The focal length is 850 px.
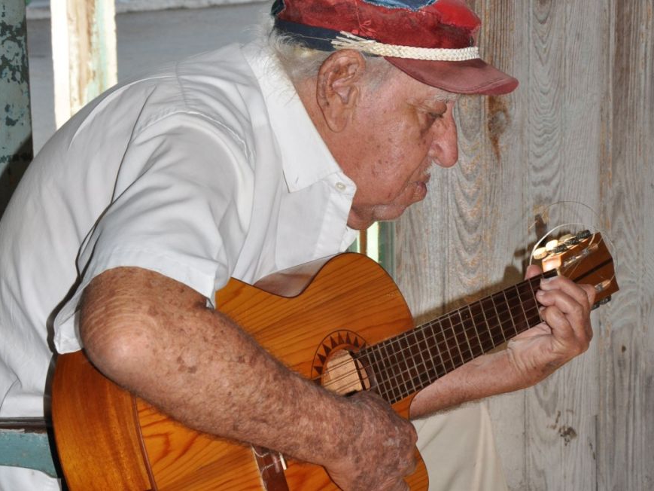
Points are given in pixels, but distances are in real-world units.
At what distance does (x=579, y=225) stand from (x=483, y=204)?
27 cm

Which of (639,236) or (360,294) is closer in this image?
(360,294)

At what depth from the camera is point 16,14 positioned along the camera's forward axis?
77.9 inches

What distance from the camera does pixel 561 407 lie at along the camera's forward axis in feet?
7.74

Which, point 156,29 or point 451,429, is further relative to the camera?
point 156,29

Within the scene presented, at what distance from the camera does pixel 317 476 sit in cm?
144

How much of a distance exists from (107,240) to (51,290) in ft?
1.13

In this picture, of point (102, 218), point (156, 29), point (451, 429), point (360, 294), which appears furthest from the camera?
point (156, 29)

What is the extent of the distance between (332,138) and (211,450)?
0.65 m

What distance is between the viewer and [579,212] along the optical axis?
2299 mm

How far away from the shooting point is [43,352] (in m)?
1.39

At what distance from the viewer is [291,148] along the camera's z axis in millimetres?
1584

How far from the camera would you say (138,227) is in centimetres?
107

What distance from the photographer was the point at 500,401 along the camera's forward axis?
7.72 feet

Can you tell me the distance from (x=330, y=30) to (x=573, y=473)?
1507 millimetres

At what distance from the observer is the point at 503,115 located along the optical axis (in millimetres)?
2251

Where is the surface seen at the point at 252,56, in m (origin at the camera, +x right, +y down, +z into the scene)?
(-0.14, -0.36, 1.60)

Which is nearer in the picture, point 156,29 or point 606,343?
point 606,343

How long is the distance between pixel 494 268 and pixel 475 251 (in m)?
0.07

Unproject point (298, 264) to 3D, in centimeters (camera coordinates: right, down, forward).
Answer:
(-6, 4, 170)

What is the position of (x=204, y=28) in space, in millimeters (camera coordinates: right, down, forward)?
(-990, -1753, 6852)

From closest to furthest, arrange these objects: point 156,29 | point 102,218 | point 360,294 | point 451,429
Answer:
point 102,218, point 360,294, point 451,429, point 156,29

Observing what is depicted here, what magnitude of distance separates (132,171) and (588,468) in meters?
1.73
